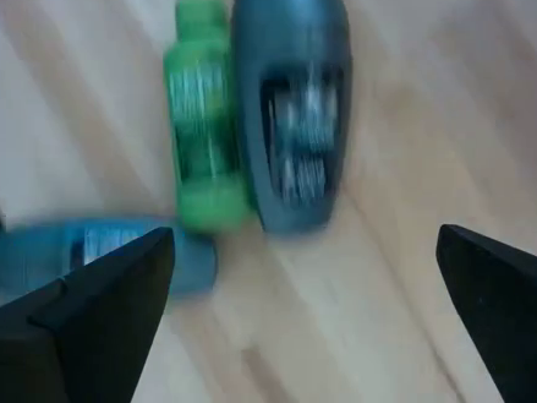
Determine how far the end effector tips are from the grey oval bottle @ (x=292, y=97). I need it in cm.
5.8
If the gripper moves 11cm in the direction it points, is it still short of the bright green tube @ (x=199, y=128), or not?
No
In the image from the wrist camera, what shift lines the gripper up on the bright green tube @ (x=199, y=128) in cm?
4.4 to the left / 1.9 up
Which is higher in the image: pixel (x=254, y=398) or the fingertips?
The fingertips
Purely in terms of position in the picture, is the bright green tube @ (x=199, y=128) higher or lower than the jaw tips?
Higher
